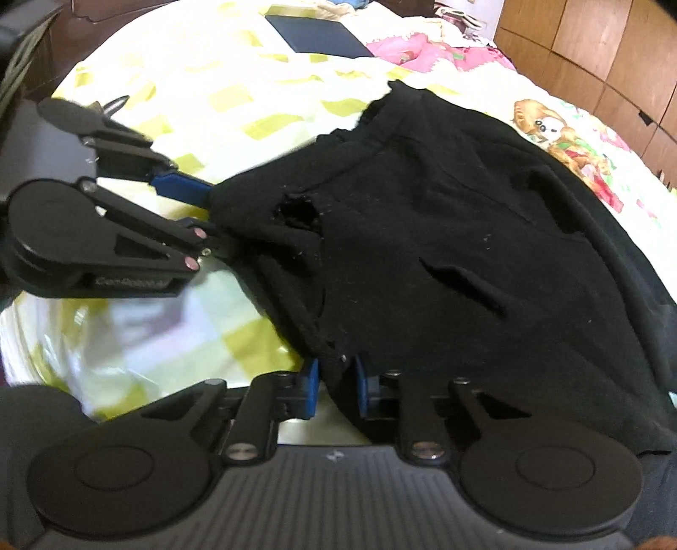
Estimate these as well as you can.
Q: Looking at this photo, is the point at (x=417, y=56) farther from the camera than the point at (x=302, y=45)?
A: yes
Q: Order the point at (x=505, y=258) and the point at (x=538, y=432) by distance to the camera: which is closest?
A: the point at (x=538, y=432)
Q: From this vantage point, how far off is the point at (x=487, y=270)?
A: approx. 18.9 cm
Q: Taking depth into account, what's the distance between the point at (x=583, y=277) and the point at (x=505, y=258)?
A: approx. 7.9 cm
